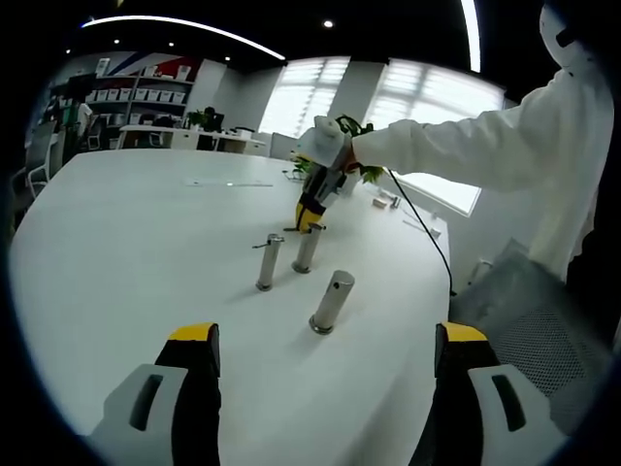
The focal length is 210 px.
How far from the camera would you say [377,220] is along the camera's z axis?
0.683 metres

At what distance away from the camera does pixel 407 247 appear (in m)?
0.534

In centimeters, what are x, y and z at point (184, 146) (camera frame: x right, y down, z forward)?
(-182.5, -120.0, 205.4)

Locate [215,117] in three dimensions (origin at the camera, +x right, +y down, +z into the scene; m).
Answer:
(-1.869, -2.069, 2.766)

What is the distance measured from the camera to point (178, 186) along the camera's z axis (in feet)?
1.221

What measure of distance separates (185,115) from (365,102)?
396.1cm

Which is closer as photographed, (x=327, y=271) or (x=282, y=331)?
(x=282, y=331)

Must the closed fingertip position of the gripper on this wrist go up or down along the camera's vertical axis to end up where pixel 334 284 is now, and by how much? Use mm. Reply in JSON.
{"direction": "up", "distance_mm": 19}

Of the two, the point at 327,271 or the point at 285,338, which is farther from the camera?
the point at 327,271

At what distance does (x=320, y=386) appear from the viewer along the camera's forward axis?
0.433 ft

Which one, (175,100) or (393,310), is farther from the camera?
(175,100)

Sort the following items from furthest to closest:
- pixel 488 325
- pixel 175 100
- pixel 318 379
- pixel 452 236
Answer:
pixel 175 100 > pixel 452 236 > pixel 488 325 > pixel 318 379

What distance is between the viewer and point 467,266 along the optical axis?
6.438ft

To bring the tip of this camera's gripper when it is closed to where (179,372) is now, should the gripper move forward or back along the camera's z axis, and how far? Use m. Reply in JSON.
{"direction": "back", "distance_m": 0.020}

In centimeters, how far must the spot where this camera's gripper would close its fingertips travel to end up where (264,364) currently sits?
6.8

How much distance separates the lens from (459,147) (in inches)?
9.44

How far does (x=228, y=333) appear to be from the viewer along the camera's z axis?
0.148 m

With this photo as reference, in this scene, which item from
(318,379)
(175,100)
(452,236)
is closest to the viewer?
(318,379)

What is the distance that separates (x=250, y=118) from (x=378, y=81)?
2935mm

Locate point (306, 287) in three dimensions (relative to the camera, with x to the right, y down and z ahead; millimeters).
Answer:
(-21, 61, 244)

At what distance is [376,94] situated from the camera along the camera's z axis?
2.283 m

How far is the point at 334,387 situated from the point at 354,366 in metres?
0.033

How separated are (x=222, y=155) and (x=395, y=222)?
34.15 inches

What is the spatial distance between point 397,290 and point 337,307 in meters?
0.171

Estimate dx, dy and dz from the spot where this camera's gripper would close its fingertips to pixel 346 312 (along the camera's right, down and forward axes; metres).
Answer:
(0.023, 0.028, 0.112)

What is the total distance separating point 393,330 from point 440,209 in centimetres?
229.8

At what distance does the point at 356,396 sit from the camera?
130 millimetres
